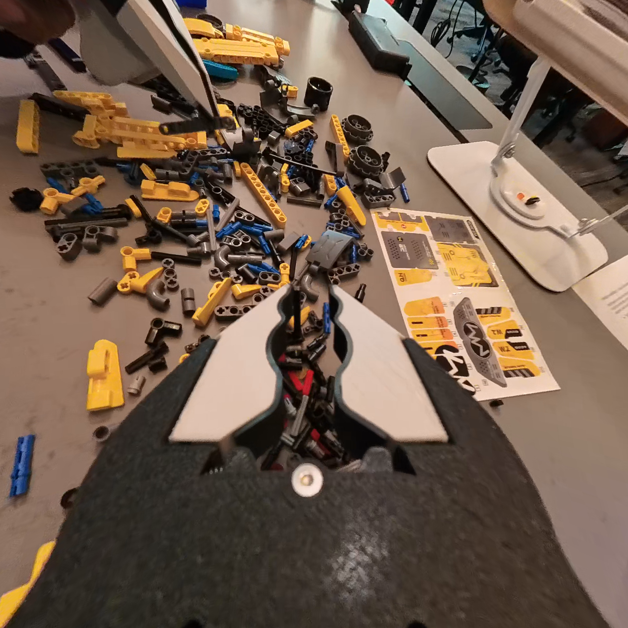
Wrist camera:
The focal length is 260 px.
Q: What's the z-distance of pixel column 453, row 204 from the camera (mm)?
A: Depth: 301 mm.
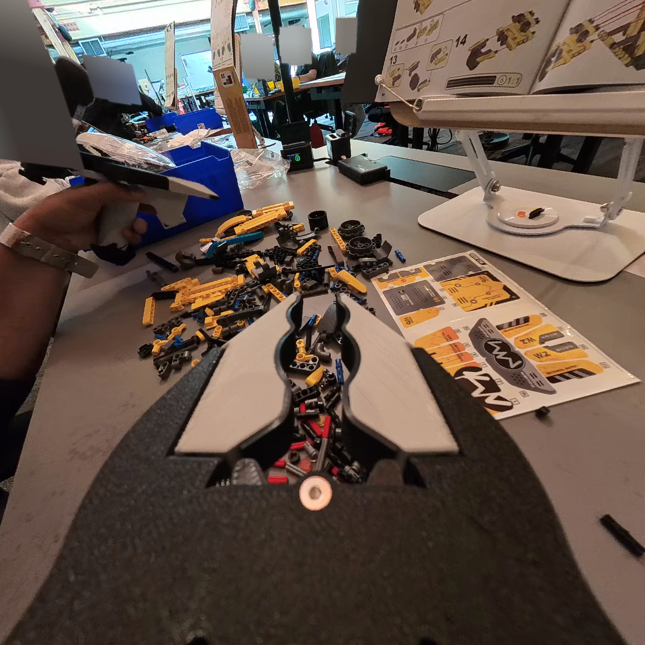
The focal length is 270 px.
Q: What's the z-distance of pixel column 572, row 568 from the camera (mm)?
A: Depth: 46 mm.
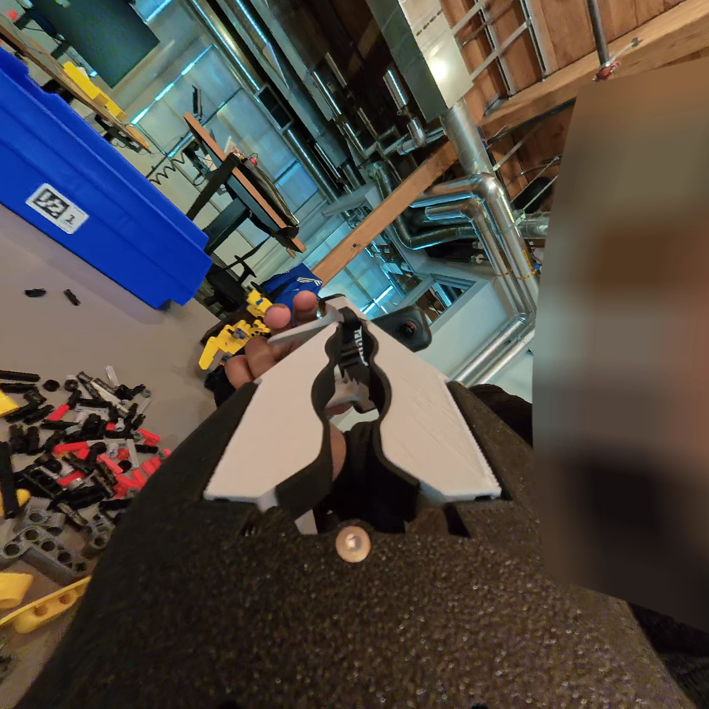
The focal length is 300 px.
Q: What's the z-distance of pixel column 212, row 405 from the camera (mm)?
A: Depth: 330 mm.
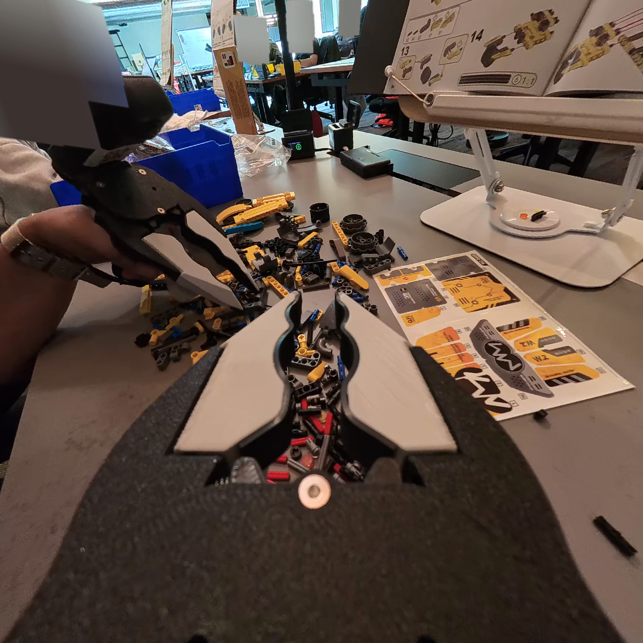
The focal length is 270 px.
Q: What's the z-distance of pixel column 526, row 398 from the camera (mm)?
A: Depth: 193 mm.
